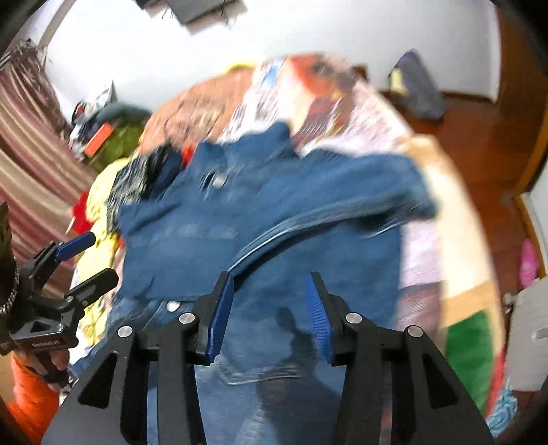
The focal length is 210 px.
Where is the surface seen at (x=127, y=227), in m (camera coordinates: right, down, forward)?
(-0.268, 0.001, 0.345)

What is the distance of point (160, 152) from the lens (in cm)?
45.1

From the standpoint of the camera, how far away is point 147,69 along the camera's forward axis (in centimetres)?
106.7

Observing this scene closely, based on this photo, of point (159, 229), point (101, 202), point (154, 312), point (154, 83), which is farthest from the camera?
point (154, 83)

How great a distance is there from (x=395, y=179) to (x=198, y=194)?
0.294 m

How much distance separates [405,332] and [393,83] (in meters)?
1.455

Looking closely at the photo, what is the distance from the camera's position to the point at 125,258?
1.096ft

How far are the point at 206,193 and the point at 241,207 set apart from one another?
3.18 inches

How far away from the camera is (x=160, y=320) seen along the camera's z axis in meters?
0.211

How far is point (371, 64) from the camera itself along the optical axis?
0.959m

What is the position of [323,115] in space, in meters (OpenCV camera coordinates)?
(0.127, -0.251, 0.418)

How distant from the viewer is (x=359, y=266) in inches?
7.09

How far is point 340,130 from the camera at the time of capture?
0.358m

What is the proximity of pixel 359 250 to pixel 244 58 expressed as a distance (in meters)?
1.444

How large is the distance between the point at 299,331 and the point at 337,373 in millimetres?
57

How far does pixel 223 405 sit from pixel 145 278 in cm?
23.0

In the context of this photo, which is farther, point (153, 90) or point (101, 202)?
point (153, 90)

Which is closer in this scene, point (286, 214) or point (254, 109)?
point (286, 214)

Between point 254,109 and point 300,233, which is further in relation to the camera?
point 254,109

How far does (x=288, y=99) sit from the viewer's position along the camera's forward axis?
1.526ft

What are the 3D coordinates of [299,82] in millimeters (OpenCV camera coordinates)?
(89, -399, 483)

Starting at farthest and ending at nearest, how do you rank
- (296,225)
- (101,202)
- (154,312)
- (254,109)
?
(101,202)
(254,109)
(154,312)
(296,225)

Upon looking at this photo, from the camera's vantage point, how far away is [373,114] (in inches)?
14.28
